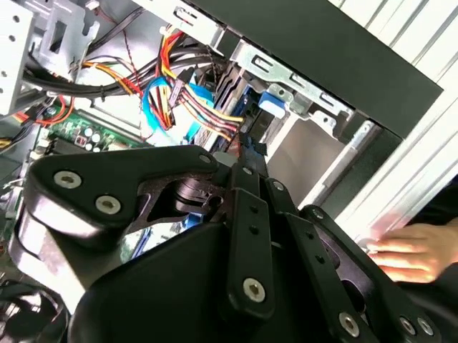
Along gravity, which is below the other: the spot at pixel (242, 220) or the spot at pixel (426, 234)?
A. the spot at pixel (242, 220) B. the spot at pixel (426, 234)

B.

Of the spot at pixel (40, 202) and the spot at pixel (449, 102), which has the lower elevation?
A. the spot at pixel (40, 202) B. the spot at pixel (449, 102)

B.

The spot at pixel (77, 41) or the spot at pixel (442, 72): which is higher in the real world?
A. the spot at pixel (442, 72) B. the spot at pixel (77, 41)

B.

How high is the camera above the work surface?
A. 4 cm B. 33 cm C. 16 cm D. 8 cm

B.

